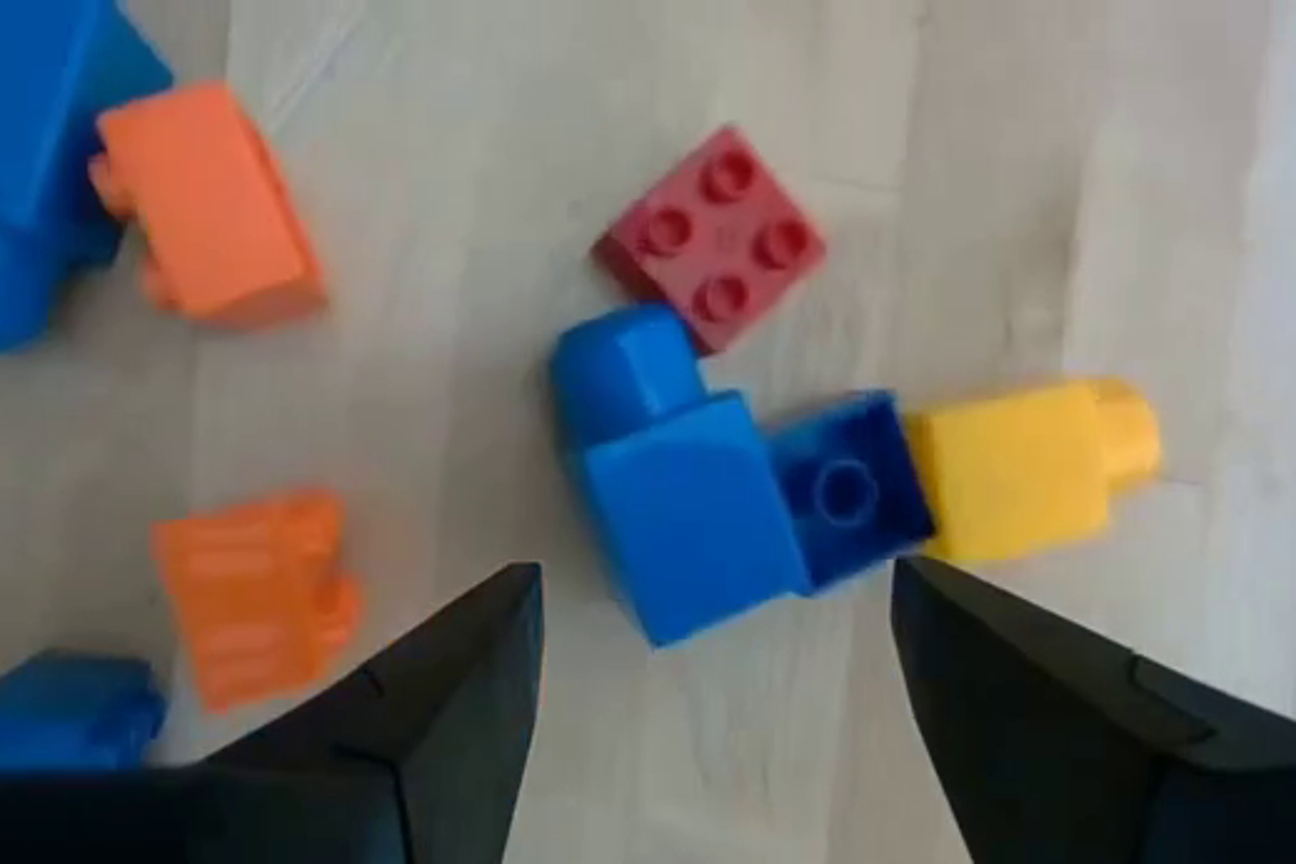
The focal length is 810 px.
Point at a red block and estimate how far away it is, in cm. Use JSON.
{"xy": [712, 245], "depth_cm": 15.2}
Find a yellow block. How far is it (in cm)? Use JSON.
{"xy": [1030, 453], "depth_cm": 15.6}
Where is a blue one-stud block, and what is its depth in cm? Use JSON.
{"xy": [68, 715], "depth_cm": 12.4}
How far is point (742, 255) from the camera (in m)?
0.152
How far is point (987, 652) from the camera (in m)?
0.081
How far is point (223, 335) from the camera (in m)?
0.152
